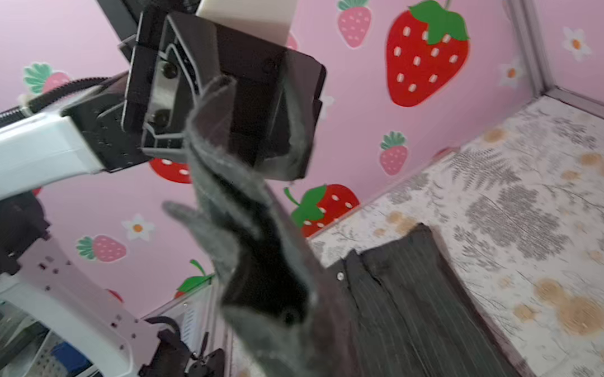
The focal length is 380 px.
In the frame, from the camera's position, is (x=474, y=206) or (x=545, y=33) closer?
(x=474, y=206)

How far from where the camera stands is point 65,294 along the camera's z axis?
0.454 metres

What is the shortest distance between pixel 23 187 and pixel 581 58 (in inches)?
30.92

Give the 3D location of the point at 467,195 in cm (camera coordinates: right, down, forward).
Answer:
(27.8, 0.9, 61.2)

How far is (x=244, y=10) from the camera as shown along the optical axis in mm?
187

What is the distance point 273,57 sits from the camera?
0.196 metres

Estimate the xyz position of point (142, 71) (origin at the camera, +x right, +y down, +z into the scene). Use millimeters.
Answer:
(-83, -58, 200)

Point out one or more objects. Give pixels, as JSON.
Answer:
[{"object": "sleeve", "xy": [259, 253]}]

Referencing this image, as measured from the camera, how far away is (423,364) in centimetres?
45.2

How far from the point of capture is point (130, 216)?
789mm

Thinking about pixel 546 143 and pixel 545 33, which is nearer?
pixel 546 143

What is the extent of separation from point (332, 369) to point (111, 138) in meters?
0.272

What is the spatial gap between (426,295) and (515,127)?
0.361 m

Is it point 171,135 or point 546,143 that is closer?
point 171,135

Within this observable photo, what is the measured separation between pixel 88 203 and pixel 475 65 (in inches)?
31.61

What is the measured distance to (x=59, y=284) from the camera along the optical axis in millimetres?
451

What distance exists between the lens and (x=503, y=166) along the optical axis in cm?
61.0

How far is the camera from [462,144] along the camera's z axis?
0.729m
